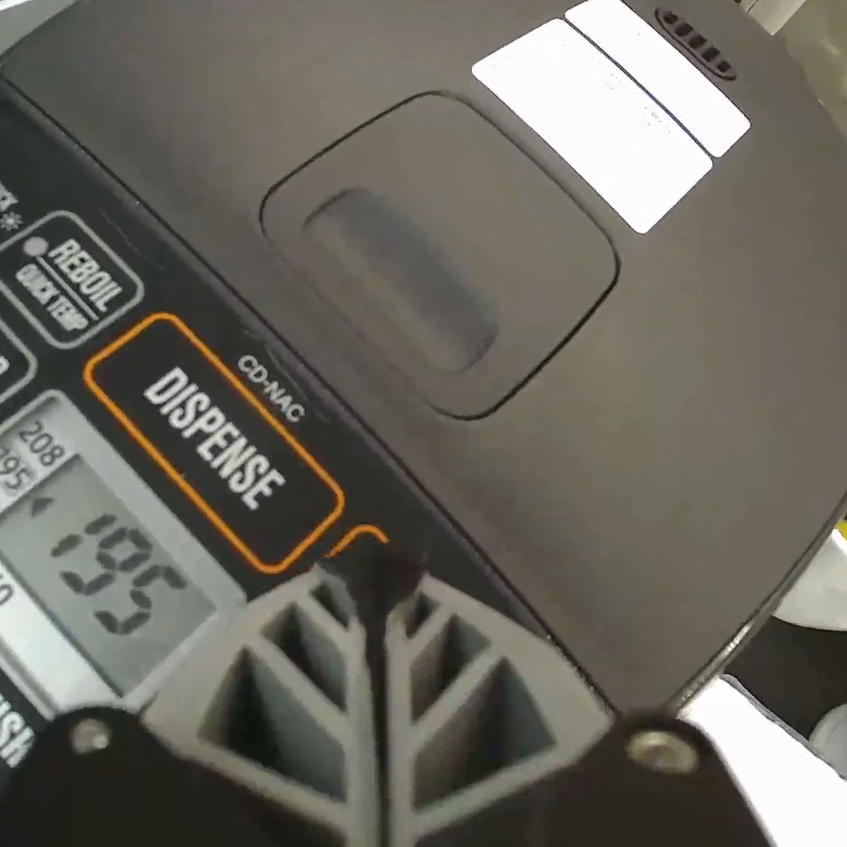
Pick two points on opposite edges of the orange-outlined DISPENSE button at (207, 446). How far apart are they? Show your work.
Real span ≈ 1.8 cm
Opposite edges: (172, 479), (259, 398)
Span in the image = √((259 − 172)² + (479 − 398)²) = 119 px
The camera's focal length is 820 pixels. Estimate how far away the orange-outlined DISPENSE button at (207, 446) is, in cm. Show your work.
Depth = focal length × real span ÷ span in the image = 820 × 1.8 ÷ 119 = 12.4 cm
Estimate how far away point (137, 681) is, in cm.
11.0
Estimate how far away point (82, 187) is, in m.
0.140
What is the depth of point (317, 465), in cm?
12.8
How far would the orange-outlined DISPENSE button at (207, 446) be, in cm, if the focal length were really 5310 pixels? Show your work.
Depth = focal length × real span ÷ span in the image = 5310 × 1.8 ÷ 119 = 80.3 cm
